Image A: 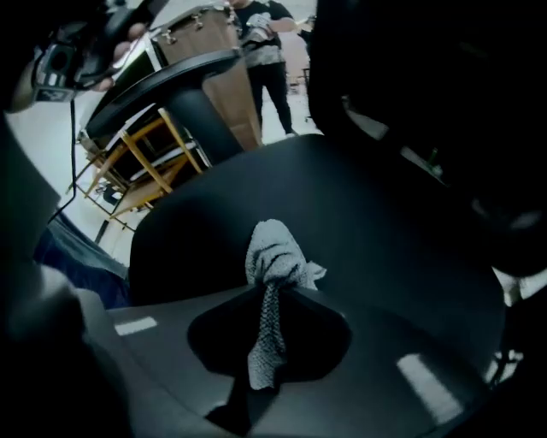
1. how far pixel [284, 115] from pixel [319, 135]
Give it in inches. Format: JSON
{"value_in": 46.0}
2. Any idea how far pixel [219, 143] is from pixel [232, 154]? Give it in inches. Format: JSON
{"value_in": 1.2}
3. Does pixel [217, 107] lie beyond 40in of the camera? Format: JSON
{"value": false}
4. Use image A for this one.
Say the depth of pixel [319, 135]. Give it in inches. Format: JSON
{"value_in": 9.2}
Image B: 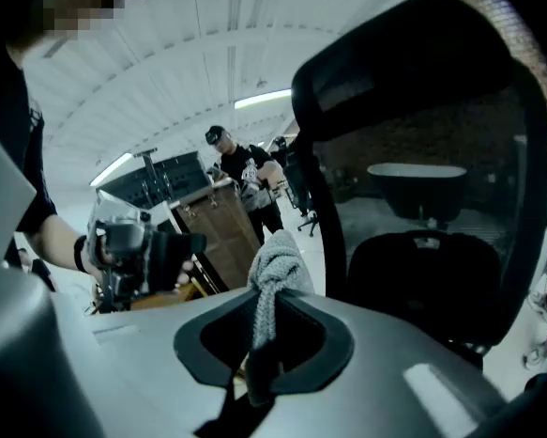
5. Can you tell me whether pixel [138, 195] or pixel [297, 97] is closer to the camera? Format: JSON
{"value": "pixel [297, 97]"}
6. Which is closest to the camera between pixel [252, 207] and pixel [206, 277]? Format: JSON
{"value": "pixel [206, 277]"}
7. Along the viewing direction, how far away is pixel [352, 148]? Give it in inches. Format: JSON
{"value_in": 9.2}
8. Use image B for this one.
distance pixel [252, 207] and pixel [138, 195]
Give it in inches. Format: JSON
{"value_in": 42.5}
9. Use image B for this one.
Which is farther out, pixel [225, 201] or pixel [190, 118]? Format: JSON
{"value": "pixel [190, 118]"}
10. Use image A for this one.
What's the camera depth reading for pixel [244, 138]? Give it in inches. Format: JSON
{"value_in": 24.2}
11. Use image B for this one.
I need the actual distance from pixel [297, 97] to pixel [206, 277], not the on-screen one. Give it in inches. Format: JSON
{"value_in": 31.8}
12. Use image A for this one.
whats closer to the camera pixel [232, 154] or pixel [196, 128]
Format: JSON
{"value": "pixel [196, 128]"}
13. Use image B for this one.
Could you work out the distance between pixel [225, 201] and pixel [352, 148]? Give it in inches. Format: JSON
{"value_in": 22.0}
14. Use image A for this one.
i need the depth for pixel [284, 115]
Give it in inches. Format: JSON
{"value_in": 41.7}
